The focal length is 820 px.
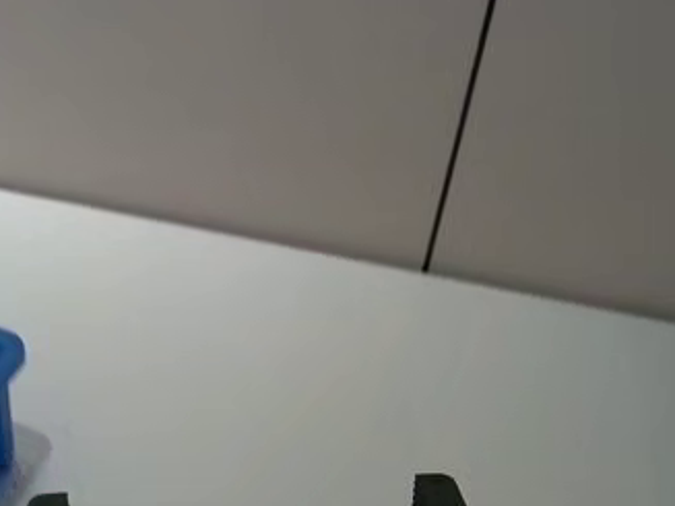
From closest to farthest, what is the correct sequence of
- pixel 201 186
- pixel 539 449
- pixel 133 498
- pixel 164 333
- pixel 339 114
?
pixel 133 498 < pixel 539 449 < pixel 164 333 < pixel 339 114 < pixel 201 186

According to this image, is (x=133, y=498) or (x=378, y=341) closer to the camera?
(x=133, y=498)

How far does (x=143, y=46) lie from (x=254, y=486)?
29.7 cm

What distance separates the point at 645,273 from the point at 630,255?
0.056 ft

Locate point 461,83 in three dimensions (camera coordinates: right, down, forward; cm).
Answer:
(7.3, -10.2, 51.3)

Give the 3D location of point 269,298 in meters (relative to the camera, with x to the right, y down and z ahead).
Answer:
(-0.044, 0.029, 0.523)

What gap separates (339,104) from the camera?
53.0 cm

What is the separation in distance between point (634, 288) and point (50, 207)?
408 millimetres

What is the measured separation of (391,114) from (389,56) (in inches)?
1.47

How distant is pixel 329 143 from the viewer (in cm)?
54.5

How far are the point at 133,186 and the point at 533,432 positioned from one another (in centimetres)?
32.0

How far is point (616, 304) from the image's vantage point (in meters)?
0.57

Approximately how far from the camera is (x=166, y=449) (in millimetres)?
404

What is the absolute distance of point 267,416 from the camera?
1.429 ft

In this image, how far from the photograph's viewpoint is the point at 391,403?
45.9 cm

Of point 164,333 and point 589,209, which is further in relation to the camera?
point 589,209

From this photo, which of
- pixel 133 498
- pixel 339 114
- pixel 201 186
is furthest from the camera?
pixel 201 186

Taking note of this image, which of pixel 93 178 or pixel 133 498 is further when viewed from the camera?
pixel 93 178

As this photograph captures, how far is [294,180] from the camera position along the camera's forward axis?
56.3 centimetres

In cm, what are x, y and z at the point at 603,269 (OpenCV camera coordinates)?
(17.1, 1.2, 56.0)

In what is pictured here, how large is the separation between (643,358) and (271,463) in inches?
10.03

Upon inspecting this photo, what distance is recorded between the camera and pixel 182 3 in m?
0.51

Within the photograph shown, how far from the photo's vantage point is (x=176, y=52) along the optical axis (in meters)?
0.53
